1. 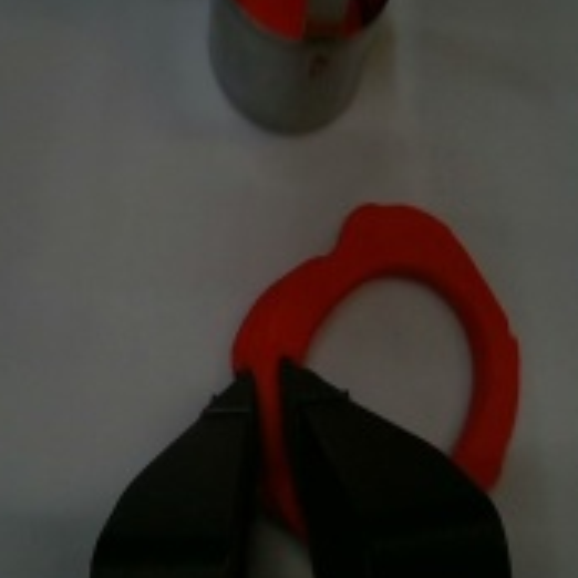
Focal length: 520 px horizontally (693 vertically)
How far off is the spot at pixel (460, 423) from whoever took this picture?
In this image, the depth of the spot at pixel (460, 423) is roughly 14.7 cm.
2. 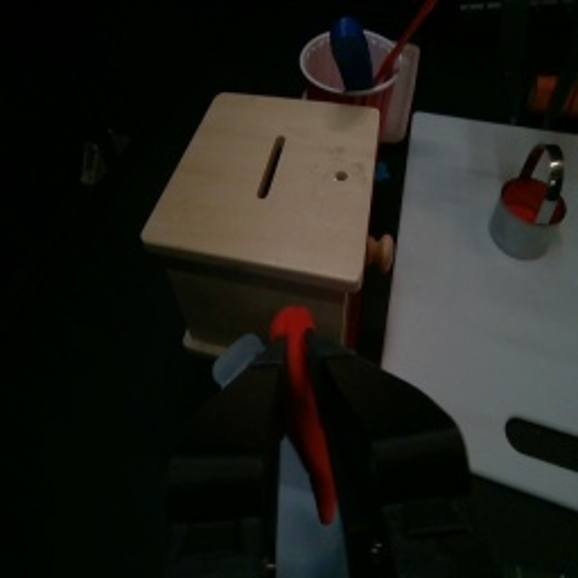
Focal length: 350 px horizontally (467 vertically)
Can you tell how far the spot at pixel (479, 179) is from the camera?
In this image, the depth of the spot at pixel (479, 179) is roughly 39.6 cm.
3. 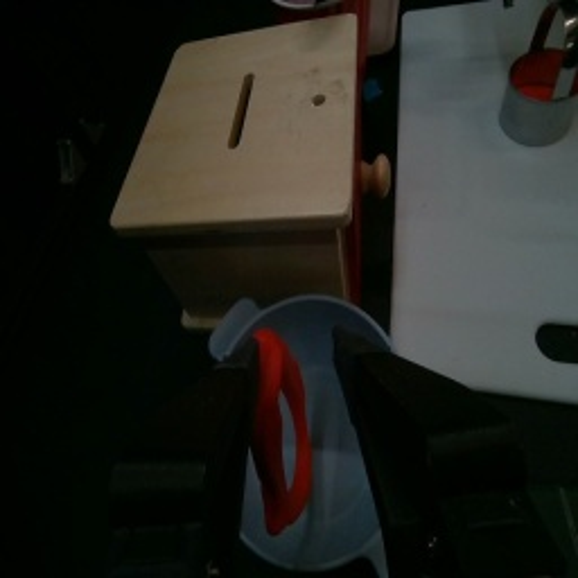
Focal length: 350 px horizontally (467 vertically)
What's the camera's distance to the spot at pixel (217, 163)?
Looking through the camera, the spot at pixel (217, 163) is about 22.6 cm away.
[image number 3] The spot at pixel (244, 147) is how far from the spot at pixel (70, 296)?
Going straight from the spot at pixel (70, 296) to the spot at pixel (244, 147) covers 24.4 cm.
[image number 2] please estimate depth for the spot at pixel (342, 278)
Relative to the camera, the spot at pixel (342, 278) sits at a depth of 21.5 cm.
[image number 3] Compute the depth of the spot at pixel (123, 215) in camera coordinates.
As far as I can tell, the spot at pixel (123, 215) is 22.4 cm from the camera.
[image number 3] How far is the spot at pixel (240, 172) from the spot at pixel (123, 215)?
From the spot at pixel (240, 172) to the spot at pixel (123, 215) it is 7.9 cm.
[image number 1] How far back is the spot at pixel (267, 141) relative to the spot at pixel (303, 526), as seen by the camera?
Seen from the camera, the spot at pixel (267, 141) lies further off than the spot at pixel (303, 526) by about 3.9 cm.
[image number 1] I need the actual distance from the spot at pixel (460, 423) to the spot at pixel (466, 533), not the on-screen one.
The distance from the spot at pixel (460, 423) to the spot at pixel (466, 533) is 7.6 cm.
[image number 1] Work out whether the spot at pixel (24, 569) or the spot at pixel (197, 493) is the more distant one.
Between the spot at pixel (24, 569) and the spot at pixel (197, 493), the greater distance from the camera belongs to the spot at pixel (24, 569).
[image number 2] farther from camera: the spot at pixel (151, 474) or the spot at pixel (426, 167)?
As for the spot at pixel (151, 474) and the spot at pixel (426, 167), the farther away is the spot at pixel (426, 167).
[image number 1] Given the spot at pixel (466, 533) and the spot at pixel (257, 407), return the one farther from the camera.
From the camera's viewpoint, the farther of the spot at pixel (466, 533) and the spot at pixel (257, 407) is the spot at pixel (257, 407).
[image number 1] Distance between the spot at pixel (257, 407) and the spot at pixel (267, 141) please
The Euclidean distance from the spot at pixel (257, 407) to the spot at pixel (267, 141) measures 6.5 cm.
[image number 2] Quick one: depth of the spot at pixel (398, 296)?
In camera coordinates, the spot at pixel (398, 296) has a depth of 32.3 cm.
